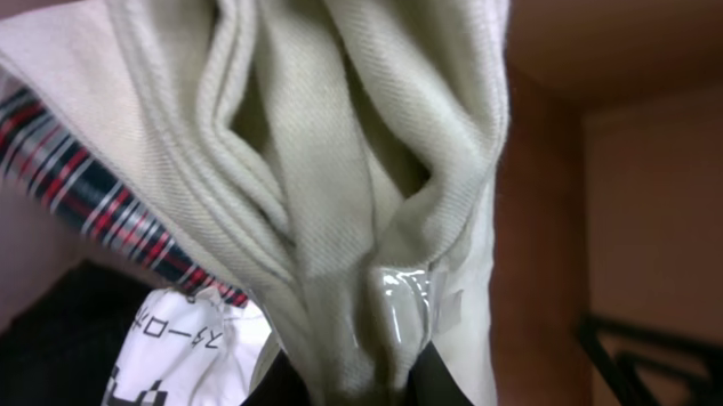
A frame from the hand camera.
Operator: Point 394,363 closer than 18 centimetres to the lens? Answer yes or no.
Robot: Yes
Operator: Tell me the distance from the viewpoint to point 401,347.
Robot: Approximately 7.3 centimetres
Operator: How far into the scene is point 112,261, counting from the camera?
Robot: Approximately 28.5 centimetres
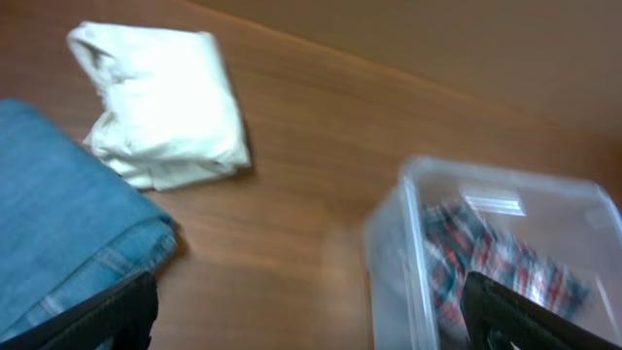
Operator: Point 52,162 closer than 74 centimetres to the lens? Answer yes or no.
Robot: Yes
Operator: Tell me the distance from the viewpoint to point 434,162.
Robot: Approximately 32.1 centimetres
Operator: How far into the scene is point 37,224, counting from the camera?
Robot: Approximately 27.7 centimetres
